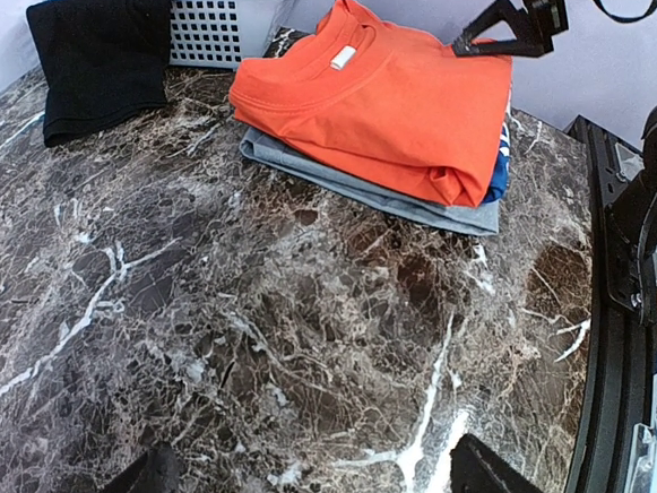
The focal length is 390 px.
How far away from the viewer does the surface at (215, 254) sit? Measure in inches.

10.0 inches.

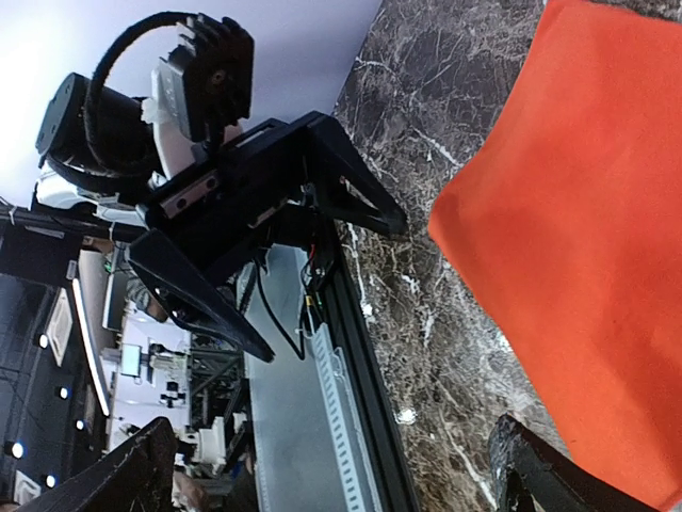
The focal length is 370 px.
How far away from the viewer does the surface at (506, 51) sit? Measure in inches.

9.3 inches.

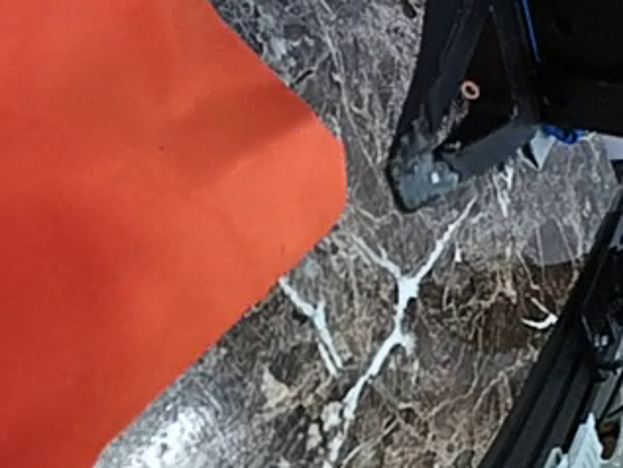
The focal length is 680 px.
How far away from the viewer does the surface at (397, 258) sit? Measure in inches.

13.1 inches.

